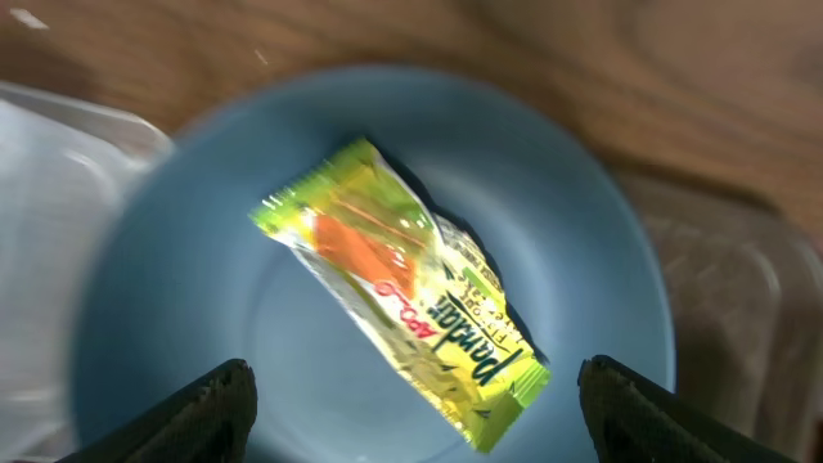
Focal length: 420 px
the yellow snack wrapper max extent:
0.13 m
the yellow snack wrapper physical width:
0.06 m
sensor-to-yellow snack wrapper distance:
0.17 m
